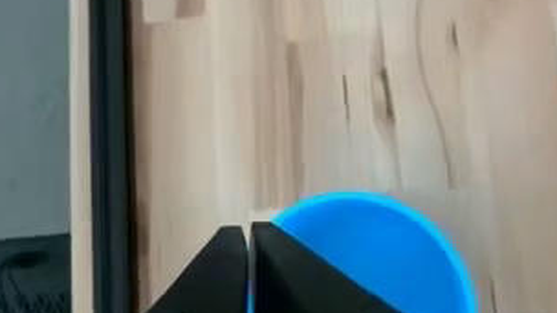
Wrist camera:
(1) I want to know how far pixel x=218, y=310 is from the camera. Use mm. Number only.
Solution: 71
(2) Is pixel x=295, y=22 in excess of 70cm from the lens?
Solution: no
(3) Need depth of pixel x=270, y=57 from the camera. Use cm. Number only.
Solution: 33.7
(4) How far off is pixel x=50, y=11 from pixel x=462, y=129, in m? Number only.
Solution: 1.276
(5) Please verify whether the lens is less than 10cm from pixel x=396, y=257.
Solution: no
